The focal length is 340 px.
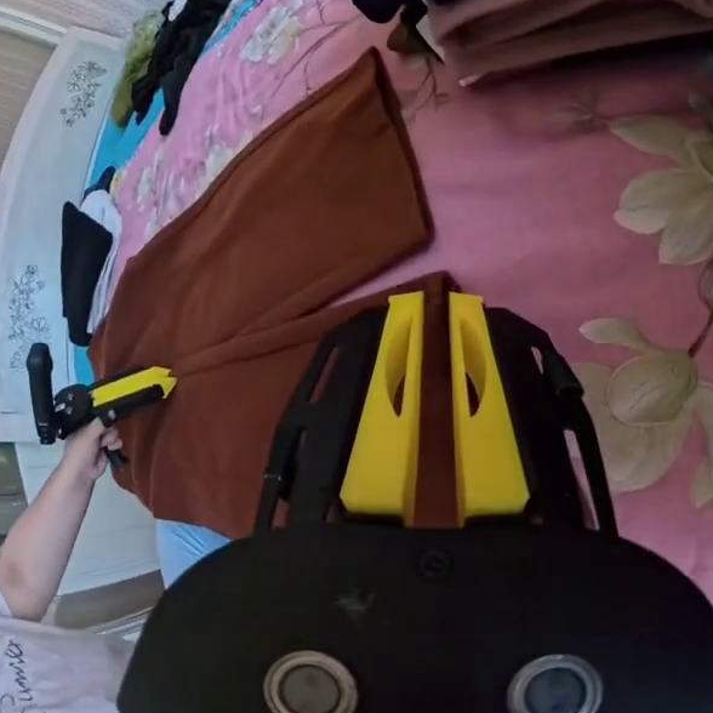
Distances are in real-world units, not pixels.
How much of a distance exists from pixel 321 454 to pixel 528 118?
0.183 metres

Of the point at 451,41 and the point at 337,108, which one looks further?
the point at 337,108

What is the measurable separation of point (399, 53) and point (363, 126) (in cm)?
6.8

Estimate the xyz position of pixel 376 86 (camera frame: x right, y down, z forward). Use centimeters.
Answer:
(0.4, -18.3, 18.7)

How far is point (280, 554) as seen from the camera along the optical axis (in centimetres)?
5.5

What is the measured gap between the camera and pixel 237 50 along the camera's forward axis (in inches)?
13.34

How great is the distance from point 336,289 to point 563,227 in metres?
0.140

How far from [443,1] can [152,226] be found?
0.556 metres

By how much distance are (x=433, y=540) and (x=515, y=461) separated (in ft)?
0.084

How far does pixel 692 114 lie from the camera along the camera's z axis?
7.6cm

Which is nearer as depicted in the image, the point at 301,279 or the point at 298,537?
the point at 298,537

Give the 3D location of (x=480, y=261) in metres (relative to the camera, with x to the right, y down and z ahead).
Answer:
(0.062, -0.048, 0.159)

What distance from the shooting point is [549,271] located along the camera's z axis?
0.137 meters

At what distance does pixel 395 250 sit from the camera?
0.609 ft

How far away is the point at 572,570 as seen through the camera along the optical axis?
0.137 feet

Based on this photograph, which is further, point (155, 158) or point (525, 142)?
point (155, 158)

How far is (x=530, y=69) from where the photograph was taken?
126mm

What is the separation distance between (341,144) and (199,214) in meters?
0.238

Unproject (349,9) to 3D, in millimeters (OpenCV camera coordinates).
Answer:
(-29, -309, 208)

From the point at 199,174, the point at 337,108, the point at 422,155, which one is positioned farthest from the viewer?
the point at 199,174

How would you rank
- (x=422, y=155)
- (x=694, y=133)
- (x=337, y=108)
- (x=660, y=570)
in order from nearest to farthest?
(x=660, y=570) → (x=694, y=133) → (x=422, y=155) → (x=337, y=108)

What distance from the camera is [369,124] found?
195mm

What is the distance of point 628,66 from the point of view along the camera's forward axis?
91mm
